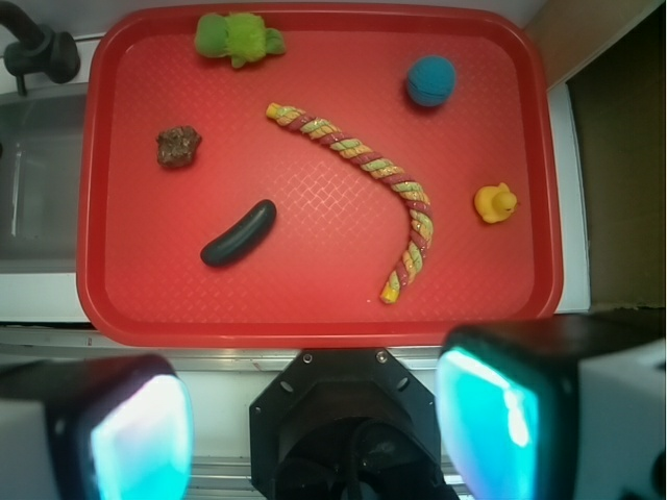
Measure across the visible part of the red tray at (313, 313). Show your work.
Actual size ≈ 40.4 cm
Edge pixels: (81, 176), (554, 176)
Size in pixels = 554 - 81 = 473 px
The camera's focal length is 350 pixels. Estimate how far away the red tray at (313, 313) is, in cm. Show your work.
Depth = focal length * actual size / size in pixels = 350 * 40.4 / 473 = 29.9 cm
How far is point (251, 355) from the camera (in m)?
0.279
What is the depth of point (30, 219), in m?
0.296
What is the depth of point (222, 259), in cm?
26.8
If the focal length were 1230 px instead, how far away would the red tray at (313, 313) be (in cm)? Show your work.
Depth = focal length * actual size / size in pixels = 1230 * 40.4 / 473 = 105.1 cm
